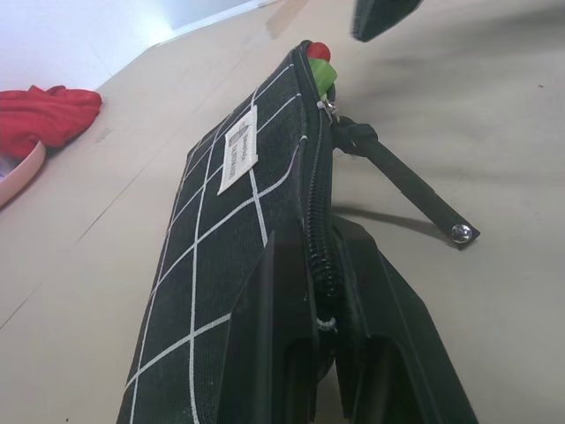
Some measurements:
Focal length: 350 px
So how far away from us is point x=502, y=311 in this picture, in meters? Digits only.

0.113

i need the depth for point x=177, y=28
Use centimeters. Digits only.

89.9

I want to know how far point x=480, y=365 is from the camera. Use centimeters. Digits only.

10.5

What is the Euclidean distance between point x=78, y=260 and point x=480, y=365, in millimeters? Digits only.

249

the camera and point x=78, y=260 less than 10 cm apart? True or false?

false

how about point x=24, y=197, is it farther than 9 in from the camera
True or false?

true

